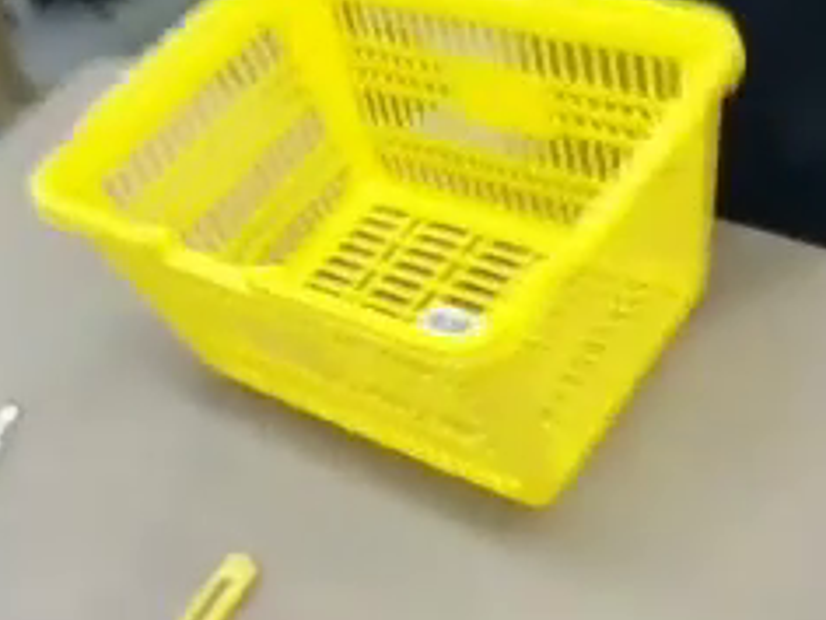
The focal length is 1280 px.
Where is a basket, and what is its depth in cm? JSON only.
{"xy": [407, 187], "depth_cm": 90.1}
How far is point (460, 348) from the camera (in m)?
0.540
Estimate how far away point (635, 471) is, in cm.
71.2
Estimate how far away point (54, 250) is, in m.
0.983
